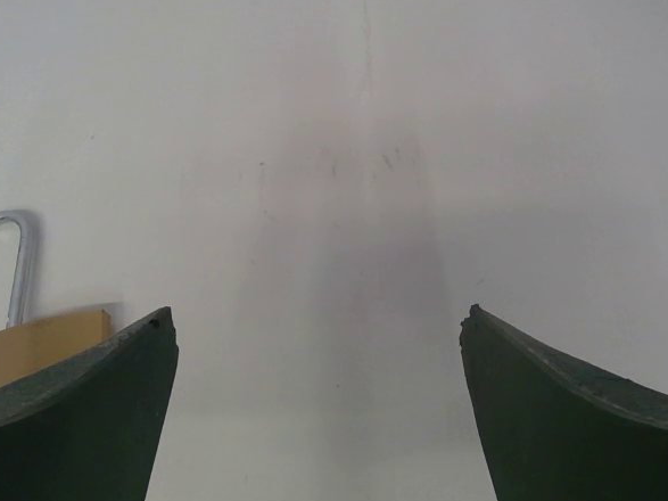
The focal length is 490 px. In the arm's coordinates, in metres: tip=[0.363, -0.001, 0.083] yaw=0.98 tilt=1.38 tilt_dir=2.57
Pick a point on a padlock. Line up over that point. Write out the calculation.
Padlock: pixel (32, 345)
Where the gripper would land: (344, 389)
Offset right in the image ≈ -0.149 m
Offset up in the image ≈ 0.021 m
Image right, in the arm's axes = (cos(yaw), sin(yaw)) = (cos(0.98), sin(0.98)) = (0.557, 0.830)
Image up, in the arm's axes = (-sin(yaw), cos(yaw)) = (-0.830, 0.557)
Move = offset right × image right + offset up × image up = -0.149 × (0.557, 0.830) + 0.021 × (-0.830, 0.557) = (-0.100, -0.112) m
Goal = tip + move = (0.363, -0.001) + (-0.100, -0.112) = (0.263, -0.113) m
Distance to move = √((-0.100)² + (-0.112)²) = 0.150 m
Lined up to begin with (within 0.02 m)? 0.150 ≥ 0.02, so no
